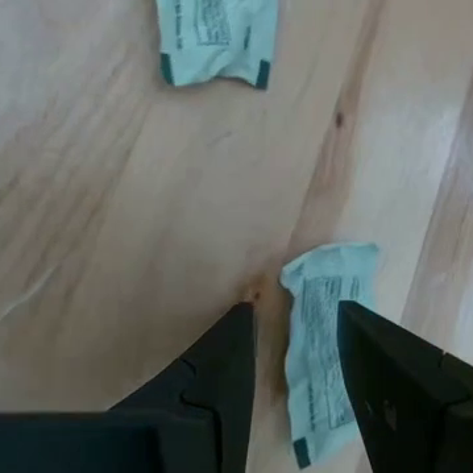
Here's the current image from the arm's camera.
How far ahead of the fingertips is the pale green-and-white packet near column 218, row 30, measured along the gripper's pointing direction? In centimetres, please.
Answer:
1.5 centimetres
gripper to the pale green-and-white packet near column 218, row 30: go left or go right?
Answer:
left
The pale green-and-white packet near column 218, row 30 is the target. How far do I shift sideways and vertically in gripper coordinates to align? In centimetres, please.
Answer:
left 1.8 centimetres and up 6.8 centimetres
